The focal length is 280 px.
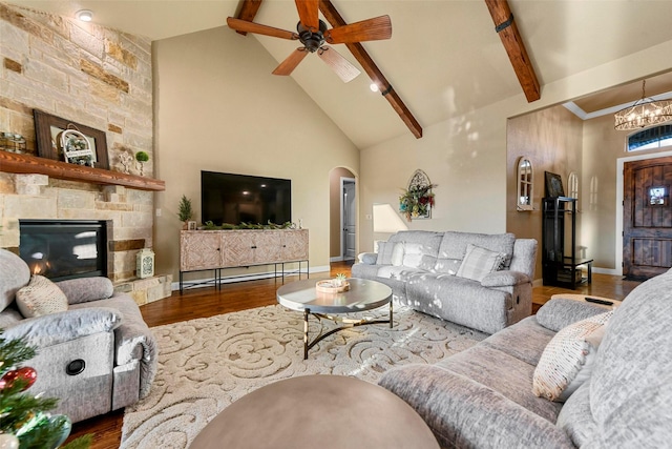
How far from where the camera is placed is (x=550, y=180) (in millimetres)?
5074

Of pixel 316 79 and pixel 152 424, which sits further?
pixel 316 79

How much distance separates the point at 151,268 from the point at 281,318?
6.84 ft

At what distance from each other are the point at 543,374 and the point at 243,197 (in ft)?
15.3

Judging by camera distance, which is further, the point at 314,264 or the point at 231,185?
the point at 314,264

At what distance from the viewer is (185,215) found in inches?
169

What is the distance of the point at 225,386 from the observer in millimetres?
1816

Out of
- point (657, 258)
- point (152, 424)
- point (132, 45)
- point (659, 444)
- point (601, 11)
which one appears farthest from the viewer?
point (657, 258)

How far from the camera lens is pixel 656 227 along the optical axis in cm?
534

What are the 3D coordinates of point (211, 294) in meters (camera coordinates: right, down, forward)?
(-1.80, 1.02, 4.09)

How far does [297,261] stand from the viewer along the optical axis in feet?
17.3

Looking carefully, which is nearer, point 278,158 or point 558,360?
point 558,360

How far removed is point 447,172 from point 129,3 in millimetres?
4942

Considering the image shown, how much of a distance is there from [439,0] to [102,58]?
4.11m

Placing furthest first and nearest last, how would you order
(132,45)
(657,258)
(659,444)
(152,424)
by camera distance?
(657,258)
(132,45)
(152,424)
(659,444)

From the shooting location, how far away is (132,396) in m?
1.58

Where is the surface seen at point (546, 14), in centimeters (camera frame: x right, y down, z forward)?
(227, -227, 305)

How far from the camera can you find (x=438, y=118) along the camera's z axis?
5000mm

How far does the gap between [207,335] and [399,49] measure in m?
4.48

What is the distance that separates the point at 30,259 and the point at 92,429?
233 cm

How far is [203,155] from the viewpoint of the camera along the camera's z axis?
185 inches

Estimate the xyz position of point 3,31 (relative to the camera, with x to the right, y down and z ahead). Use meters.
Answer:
(-2.98, -1.73, 2.54)

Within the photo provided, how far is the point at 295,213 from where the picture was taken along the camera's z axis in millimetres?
5801
